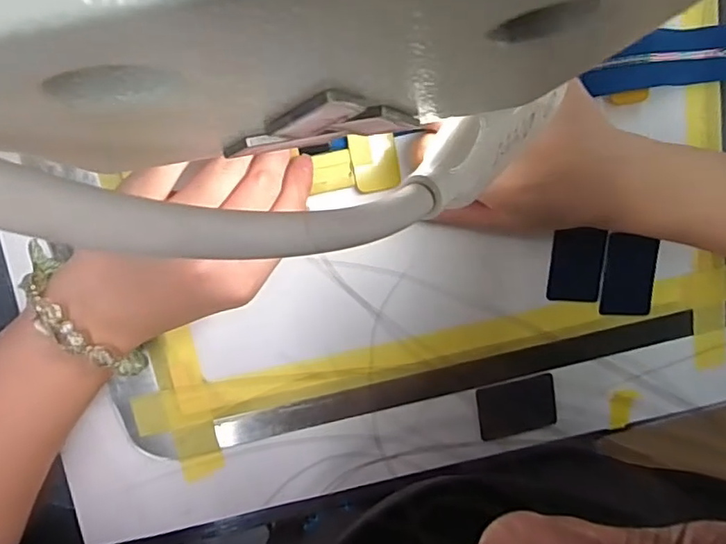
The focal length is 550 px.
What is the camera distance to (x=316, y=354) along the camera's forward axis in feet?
1.14

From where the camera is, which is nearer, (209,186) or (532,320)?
(209,186)

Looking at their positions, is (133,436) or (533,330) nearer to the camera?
(133,436)

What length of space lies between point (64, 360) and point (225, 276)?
86mm

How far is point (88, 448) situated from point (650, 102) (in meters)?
0.38

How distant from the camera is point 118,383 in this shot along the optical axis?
0.991ft

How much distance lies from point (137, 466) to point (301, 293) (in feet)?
0.45

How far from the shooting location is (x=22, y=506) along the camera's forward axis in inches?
11.02

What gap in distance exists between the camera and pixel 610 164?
0.28 m

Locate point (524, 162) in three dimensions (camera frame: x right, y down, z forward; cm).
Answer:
(7.6, -5.1, 25.8)

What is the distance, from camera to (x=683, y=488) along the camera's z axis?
31.1 centimetres

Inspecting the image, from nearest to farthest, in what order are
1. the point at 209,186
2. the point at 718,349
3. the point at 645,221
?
1. the point at 209,186
2. the point at 645,221
3. the point at 718,349

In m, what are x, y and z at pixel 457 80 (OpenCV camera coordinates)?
(0.018, -0.036, 0.104)

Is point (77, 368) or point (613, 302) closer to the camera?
point (77, 368)

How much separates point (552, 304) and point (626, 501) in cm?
11.7

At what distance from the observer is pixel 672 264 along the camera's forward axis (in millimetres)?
350

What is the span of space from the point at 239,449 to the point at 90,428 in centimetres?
8.4

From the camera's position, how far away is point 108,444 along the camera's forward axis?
30.8 cm

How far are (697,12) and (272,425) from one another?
1.174ft

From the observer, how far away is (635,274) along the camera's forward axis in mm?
348

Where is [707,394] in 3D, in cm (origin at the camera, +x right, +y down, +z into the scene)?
(25.6, 9.1, 40.8)

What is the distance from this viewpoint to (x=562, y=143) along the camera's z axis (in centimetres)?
26.5

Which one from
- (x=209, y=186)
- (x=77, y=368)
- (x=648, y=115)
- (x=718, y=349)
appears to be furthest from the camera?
(x=718, y=349)
